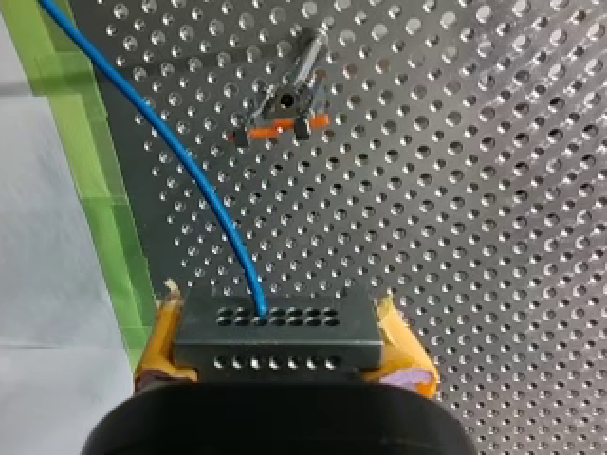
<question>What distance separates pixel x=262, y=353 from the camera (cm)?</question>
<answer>11.1cm</answer>
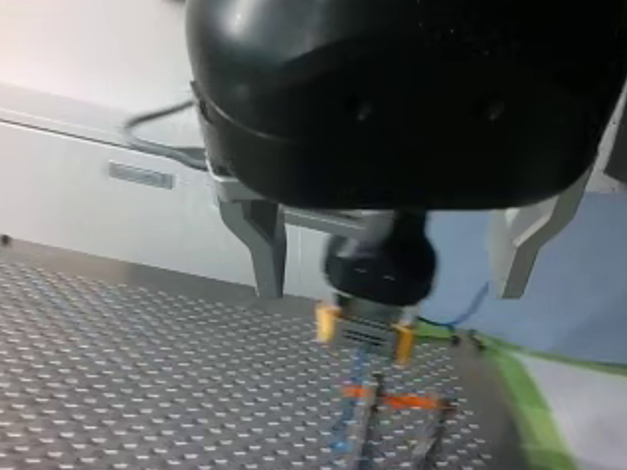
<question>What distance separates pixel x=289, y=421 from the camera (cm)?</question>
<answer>45.8cm</answer>
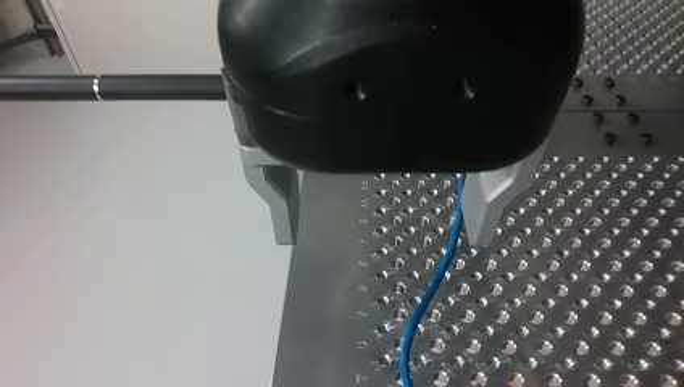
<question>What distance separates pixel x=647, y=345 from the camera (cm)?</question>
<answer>28.0cm</answer>
